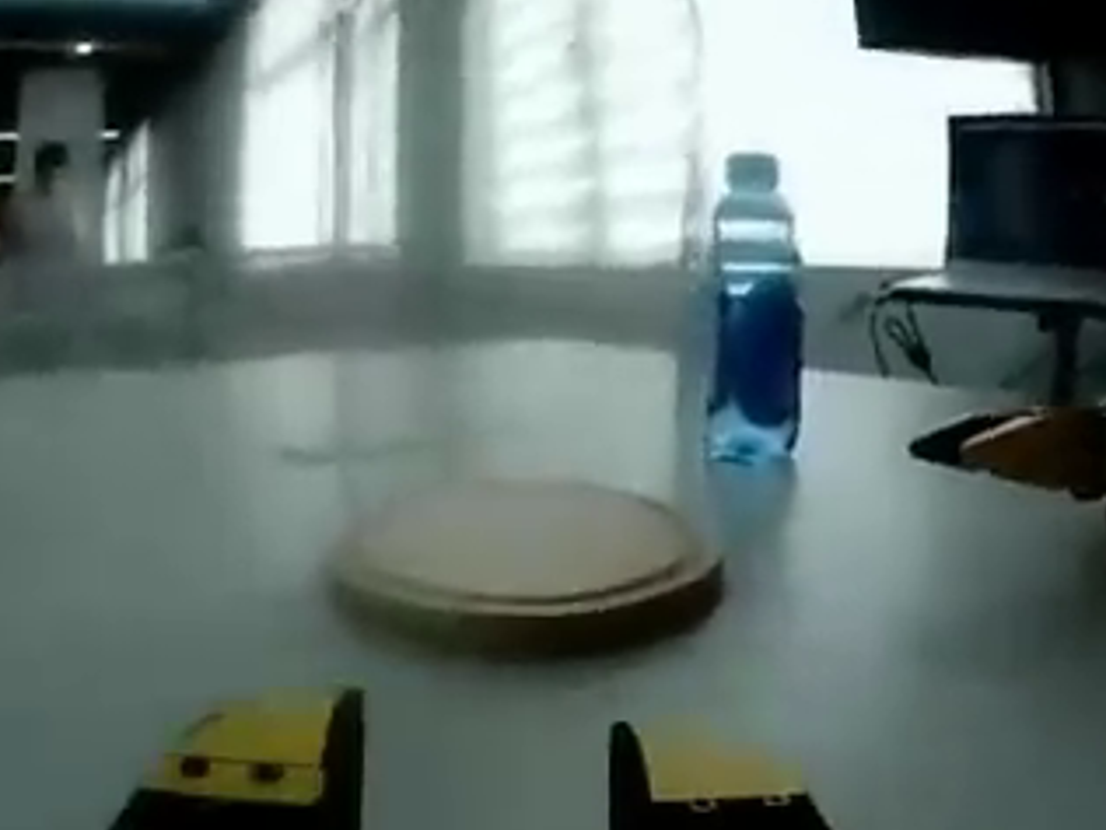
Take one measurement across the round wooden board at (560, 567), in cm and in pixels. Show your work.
Actual size: about 15.7 cm
Opposite edges: (330, 567), (719, 567)
Size in pixels = 719 - 330 = 389 px
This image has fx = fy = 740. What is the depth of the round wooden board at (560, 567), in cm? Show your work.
Distance = focal length * actual size / size in pixels = 740 * 15.7 / 389 = 29.9 cm
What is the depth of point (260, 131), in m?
4.009
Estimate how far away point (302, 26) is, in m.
3.556
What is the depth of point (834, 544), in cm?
34.1
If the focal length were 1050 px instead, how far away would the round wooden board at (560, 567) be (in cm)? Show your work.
Distance = focal length * actual size / size in pixels = 1050 * 15.7 / 389 = 42.4 cm
